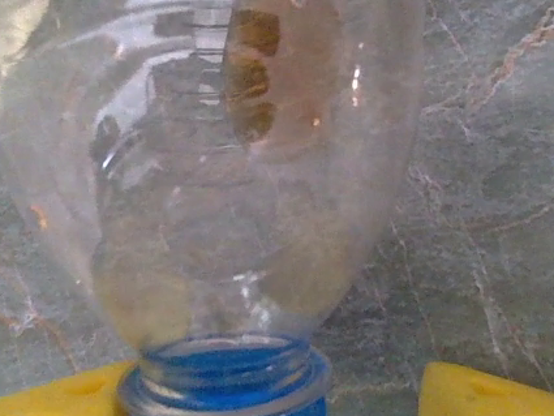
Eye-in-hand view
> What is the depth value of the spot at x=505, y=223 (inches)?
Roughly 3.6 in.
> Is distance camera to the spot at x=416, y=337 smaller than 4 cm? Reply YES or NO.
NO.
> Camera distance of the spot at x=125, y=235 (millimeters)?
Roughly 96 mm.
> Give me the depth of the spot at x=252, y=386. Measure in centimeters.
Roughly 7.5 cm.
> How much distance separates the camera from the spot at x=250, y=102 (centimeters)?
Roughly 9.3 cm.
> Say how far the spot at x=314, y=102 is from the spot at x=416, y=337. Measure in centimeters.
Roughly 5.0 cm.
